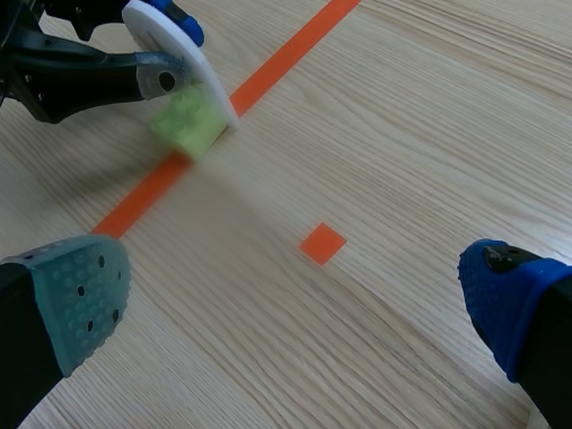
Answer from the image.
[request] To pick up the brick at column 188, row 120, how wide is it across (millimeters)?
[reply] approx. 35 millimeters
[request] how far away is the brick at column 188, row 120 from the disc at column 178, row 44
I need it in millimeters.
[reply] approx. 48 millimeters
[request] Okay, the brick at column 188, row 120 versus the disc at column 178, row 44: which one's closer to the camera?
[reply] the disc
